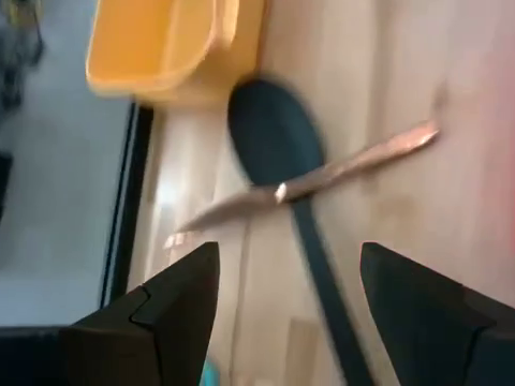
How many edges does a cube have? A cube has 12 edges.
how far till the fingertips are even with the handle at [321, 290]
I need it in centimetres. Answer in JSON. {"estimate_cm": 9.4}
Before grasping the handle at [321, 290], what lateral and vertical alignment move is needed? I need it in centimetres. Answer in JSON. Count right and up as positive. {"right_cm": 2.9, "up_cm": -7.8}
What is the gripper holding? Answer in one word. Nothing
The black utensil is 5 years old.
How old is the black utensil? The black utensil is 5 years old.
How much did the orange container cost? I can't tell what it cost from the photo.
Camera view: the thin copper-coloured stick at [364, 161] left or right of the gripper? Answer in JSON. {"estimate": "right"}
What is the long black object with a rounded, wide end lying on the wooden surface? It looks like a black spoon or similar kitchen utensil.
